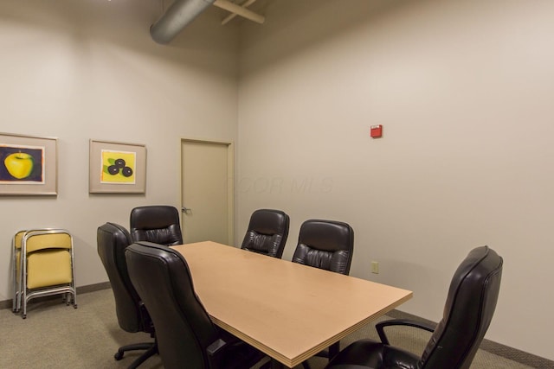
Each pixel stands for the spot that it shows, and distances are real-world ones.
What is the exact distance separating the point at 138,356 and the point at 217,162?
3110mm

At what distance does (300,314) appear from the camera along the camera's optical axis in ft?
4.66

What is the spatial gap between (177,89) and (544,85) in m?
4.11

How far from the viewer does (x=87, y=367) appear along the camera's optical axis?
2123mm

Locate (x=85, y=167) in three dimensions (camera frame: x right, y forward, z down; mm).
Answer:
(-2338, 3637, -211)

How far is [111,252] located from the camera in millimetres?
1782

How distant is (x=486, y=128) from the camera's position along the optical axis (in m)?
2.41

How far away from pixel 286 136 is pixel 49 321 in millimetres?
3332

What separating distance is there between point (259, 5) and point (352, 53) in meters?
2.00

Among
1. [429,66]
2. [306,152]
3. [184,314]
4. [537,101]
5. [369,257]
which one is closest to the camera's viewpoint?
[184,314]

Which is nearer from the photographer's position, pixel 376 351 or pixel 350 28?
pixel 376 351

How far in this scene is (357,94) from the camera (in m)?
3.35

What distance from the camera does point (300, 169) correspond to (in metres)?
4.01

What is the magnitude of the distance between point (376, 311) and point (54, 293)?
3.36m

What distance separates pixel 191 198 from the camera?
15.1 feet

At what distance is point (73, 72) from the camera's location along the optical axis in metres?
3.56

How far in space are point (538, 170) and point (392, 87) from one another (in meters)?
1.43

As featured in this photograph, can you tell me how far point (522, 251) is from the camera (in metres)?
2.25

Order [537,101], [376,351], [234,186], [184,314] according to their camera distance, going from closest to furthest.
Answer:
1. [184,314]
2. [376,351]
3. [537,101]
4. [234,186]

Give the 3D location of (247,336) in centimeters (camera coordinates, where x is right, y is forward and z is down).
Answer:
(-12, 123, 63)

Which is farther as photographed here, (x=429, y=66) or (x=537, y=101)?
(x=429, y=66)

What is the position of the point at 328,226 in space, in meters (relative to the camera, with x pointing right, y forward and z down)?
(0.43, 2.48, 0.35)

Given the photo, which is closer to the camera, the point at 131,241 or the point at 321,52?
the point at 131,241
